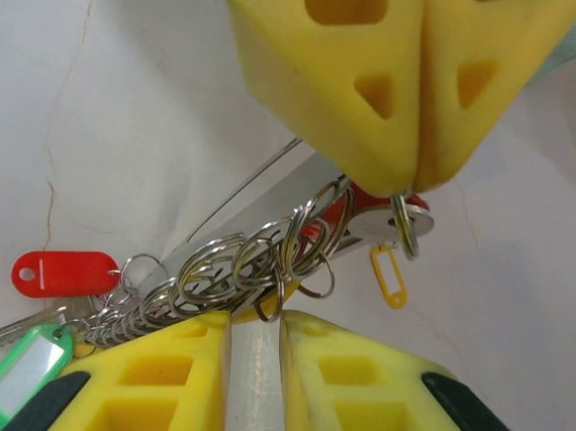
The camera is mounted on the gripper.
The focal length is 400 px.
Q: Scanning this photo from bottom to top, which do you reach first, the red tag @ <42, 274> or the green tag @ <40, 355>?
A: The green tag.
Q: Would a block dropped immediately to the image-left of the red tag @ <42, 274> crowd the space between the red tag @ <42, 274> and the yellow-tagged key @ <384, 261>?
A: No.
Q: If they were exactly equal in size, which would fill less of the frame: the red tag @ <42, 274> or the yellow-tagged key @ <384, 261>?
A: The yellow-tagged key.
Q: If a crop box centered on the green tag @ <40, 355> were slid until it was centered on the yellow-tagged key @ <384, 261>, would it slide left or right?
A: Right.
Q: If a point cloud filter discards everything beyond a cutoff distance, which of the yellow-tagged key @ <384, 261> or the red tag @ <42, 274> could survive while the other is cut?
A: The red tag.
Q: Would rotating the camera to the right push the green tag @ <40, 355> further from the centre of view?
A: Yes.
